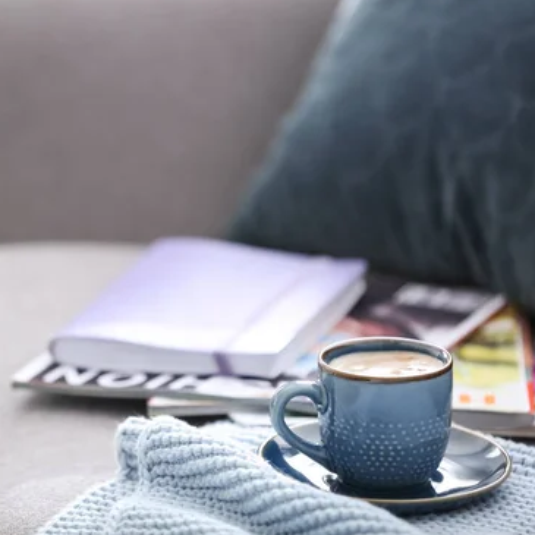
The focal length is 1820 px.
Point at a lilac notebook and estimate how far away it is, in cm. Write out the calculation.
Pixel: (211, 311)
Edges: (53, 340), (361, 288)
Size in the image = √((361 - 53)² + (340 - 288)²) = 312 px
Real size ≈ 22.5 cm
Depth = focal length · real size / size in the image = 1820 · 22.5 / 312 = 131.2 cm
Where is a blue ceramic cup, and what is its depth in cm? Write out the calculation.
Pixel: (375, 417)
Edges: (271, 417), (450, 417)
Size in the image = 450 - 271 = 179 px
Real size ≈ 9.7 cm
Depth = focal length · real size / size in the image = 1820 · 9.7 / 179 = 98.6 cm
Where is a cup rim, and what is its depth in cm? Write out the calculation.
Pixel: (384, 377)
Edges: (318, 361), (452, 362)
Size in the image = √((452 - 318)² + (362 - 361)²) = 134 px
Real size ≈ 7.3 cm
Depth = focal length · real size / size in the image = 1820 · 7.3 / 134 = 99.1 cm
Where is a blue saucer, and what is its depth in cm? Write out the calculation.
Pixel: (440, 493)
Edges: (258, 452), (507, 475)
Size in the image = √((507 - 258)² + (475 - 452)²) = 250 px
Real size ≈ 14.0 cm
Depth = focal length · real size / size in the image = 1820 · 14.0 / 250 = 101.9 cm
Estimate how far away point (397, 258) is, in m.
1.488
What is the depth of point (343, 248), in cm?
150.5
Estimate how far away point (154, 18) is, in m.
1.763
